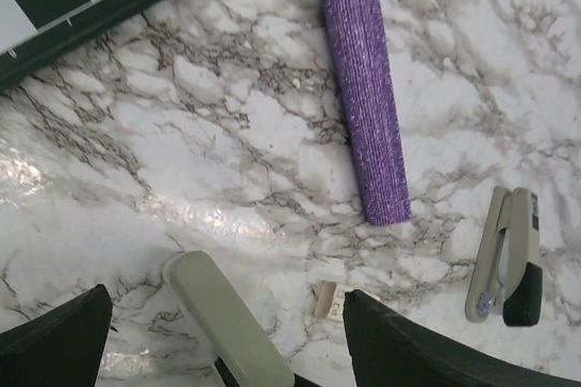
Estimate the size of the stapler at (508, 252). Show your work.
Actual size: about 13.7 cm
Edge pixels: (502, 316), (514, 190)
Apparent size = sqrt((514 - 502)^2 + (316 - 190)^2) = 127 px
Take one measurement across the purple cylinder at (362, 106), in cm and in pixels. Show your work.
Actual size: about 3.8 cm
Edge pixels: (345, 109), (394, 101)
Apparent size = sqrt((394 - 345)^2 + (109 - 101)^2) = 50 px
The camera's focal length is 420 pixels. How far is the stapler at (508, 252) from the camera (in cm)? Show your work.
Depth = focal length * actual size / apparent size = 420 * 13.7 / 127 = 45.3 cm
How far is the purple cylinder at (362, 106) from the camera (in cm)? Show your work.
Depth = focal length * actual size / apparent size = 420 * 3.8 / 50 = 31.9 cm
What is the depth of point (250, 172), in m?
0.312
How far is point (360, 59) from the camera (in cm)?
31.0
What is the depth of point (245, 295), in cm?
31.8
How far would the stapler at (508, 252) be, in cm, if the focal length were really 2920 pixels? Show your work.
Depth = focal length * actual size / apparent size = 2920 * 13.7 / 127 = 315.0 cm
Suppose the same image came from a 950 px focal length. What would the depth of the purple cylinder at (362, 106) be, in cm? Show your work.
Depth = focal length * actual size / apparent size = 950 * 3.8 / 50 = 72.2 cm
